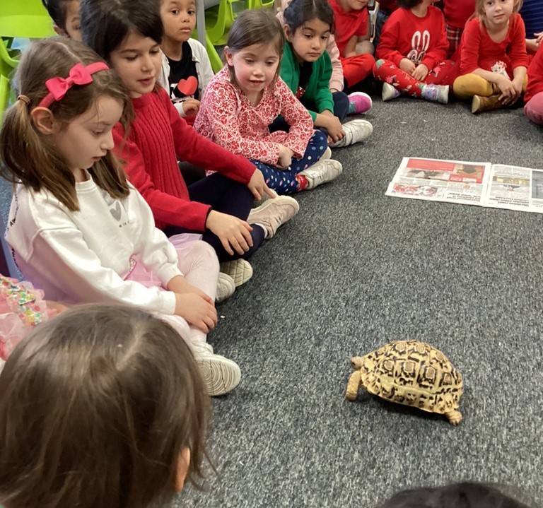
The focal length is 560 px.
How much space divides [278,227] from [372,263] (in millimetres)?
327

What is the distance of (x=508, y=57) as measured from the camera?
2.62 metres

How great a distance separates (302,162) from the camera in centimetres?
187

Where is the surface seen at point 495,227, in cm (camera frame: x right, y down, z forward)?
(64, -8, 161)

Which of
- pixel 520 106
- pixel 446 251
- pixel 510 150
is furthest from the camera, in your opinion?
pixel 520 106

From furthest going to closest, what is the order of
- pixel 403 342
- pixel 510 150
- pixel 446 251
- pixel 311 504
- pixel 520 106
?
pixel 520 106 > pixel 510 150 > pixel 446 251 > pixel 403 342 > pixel 311 504

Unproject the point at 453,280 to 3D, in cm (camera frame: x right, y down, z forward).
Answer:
(45, 7, 138)

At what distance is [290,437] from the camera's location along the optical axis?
0.98 m

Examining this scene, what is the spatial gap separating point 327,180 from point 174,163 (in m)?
0.68

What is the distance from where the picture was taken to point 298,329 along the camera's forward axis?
1.24m

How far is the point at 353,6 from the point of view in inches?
104

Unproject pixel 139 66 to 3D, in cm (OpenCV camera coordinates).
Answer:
(-28, -40, 119)

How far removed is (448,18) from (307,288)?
7.22 ft

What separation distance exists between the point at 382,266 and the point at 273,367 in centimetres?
48

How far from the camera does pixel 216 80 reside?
162cm

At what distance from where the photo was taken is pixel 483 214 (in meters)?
1.68

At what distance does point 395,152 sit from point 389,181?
0.26m

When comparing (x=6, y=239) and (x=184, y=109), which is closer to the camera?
(x=6, y=239)

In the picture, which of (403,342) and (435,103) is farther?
(435,103)

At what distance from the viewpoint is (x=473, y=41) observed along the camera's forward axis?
2576 millimetres

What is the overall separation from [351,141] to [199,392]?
1.83 metres

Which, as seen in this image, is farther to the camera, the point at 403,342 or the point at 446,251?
the point at 446,251

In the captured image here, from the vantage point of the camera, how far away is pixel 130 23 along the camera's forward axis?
1146mm
